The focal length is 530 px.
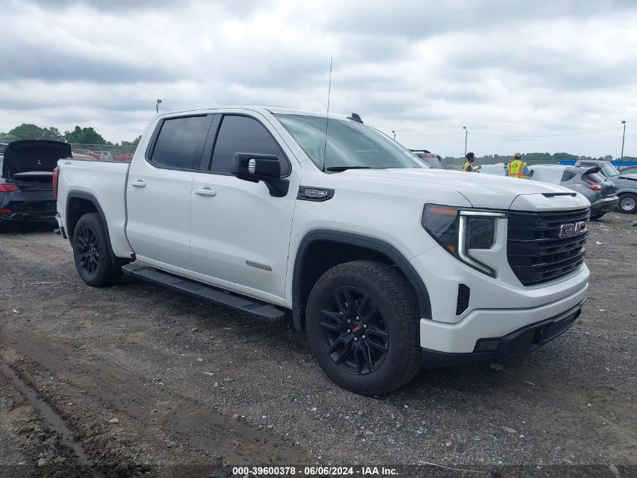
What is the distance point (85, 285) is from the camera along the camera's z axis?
6369mm

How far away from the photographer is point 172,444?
2960 millimetres

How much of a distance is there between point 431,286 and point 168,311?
3.25 metres

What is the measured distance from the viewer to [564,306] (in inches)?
136

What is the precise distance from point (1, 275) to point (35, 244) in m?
2.69

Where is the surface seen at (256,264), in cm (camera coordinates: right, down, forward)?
(-47, 20, 409)

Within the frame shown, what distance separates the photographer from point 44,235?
34.4 ft

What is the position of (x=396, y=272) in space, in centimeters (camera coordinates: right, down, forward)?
(49, 21, 336)

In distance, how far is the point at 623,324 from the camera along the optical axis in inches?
203

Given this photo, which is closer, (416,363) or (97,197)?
(416,363)

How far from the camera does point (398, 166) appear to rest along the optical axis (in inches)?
173

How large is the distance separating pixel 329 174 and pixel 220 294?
1.53m

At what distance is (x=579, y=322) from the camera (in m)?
5.21

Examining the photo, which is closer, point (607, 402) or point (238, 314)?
point (607, 402)

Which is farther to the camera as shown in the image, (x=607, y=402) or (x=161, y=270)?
(x=161, y=270)

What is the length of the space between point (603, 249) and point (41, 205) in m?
10.6

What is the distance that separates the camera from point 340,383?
11.8 ft

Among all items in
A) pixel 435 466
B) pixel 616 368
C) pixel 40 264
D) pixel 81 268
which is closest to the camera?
pixel 435 466

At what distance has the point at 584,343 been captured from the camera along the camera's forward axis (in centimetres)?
460

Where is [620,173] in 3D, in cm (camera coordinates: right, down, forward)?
(999, -217, 1754)

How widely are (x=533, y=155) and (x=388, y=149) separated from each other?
1532 inches

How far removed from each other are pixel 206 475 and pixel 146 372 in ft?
4.64

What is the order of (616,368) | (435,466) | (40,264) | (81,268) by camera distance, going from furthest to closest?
(40,264) > (81,268) > (616,368) > (435,466)
